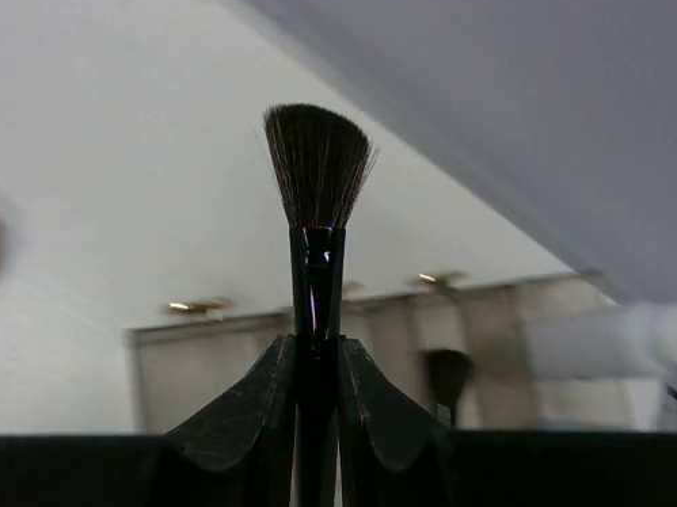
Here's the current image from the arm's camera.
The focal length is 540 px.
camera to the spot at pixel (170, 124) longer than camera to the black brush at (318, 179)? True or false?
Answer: True
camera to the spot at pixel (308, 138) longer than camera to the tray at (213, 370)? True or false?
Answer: False
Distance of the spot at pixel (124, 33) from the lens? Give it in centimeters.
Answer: 36.0 centimeters
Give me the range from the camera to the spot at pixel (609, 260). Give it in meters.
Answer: 0.484 meters
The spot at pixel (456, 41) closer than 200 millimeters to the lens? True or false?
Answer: False
